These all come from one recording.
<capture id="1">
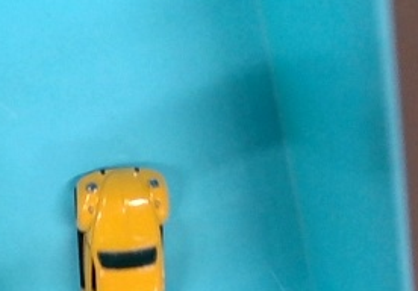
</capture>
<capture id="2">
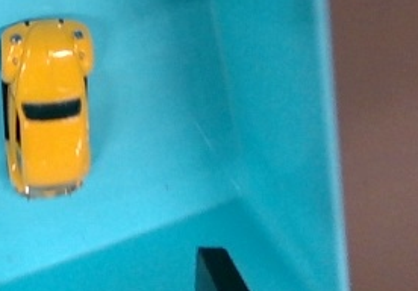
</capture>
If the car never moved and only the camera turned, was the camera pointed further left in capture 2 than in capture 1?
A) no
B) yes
A
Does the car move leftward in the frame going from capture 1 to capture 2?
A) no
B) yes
B
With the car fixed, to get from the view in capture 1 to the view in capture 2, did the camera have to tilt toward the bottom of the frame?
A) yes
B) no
A
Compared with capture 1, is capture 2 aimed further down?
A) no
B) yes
B
